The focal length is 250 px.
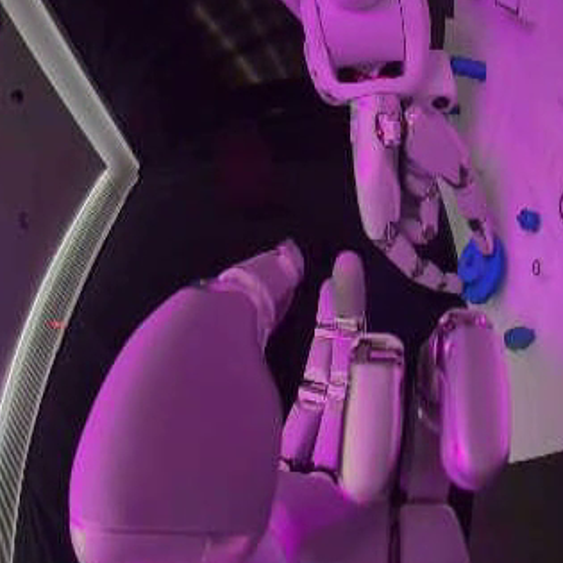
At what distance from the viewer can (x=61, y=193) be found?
1.113 meters

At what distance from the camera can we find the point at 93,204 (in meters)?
1.315

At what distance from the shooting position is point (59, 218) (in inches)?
43.48

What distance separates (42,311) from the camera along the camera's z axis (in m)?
0.962
